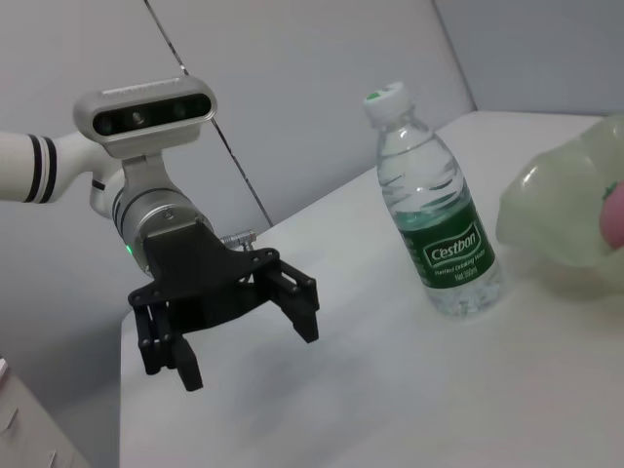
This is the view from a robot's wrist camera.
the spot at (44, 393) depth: 818mm
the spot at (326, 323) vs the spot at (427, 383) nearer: the spot at (427, 383)
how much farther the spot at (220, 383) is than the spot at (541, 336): 134mm
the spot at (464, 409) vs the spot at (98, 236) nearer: the spot at (464, 409)
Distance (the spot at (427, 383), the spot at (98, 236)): 541mm
